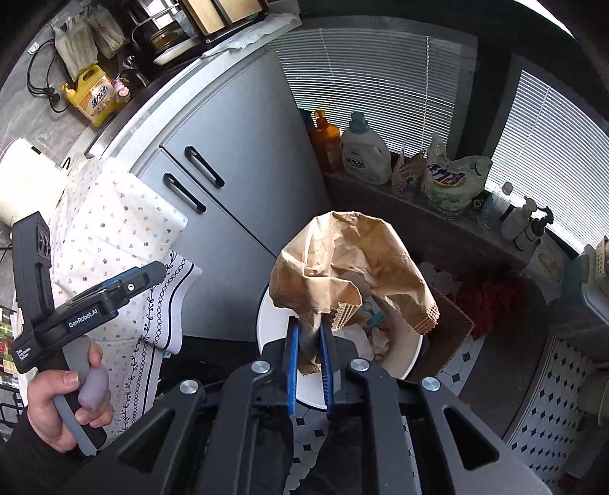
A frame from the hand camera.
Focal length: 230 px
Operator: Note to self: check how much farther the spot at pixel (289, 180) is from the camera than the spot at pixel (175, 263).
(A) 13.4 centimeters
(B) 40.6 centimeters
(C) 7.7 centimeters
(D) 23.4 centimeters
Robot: D
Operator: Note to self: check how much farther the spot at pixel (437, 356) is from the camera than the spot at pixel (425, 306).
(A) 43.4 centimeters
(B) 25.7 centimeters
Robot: A
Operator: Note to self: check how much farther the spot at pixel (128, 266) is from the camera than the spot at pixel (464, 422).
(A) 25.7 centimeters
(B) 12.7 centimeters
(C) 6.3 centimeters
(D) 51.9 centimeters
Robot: A
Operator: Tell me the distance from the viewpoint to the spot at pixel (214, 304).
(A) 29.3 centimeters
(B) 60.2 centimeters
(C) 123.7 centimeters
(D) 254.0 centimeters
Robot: B
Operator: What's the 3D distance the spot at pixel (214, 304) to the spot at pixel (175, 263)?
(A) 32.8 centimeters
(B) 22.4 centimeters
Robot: B
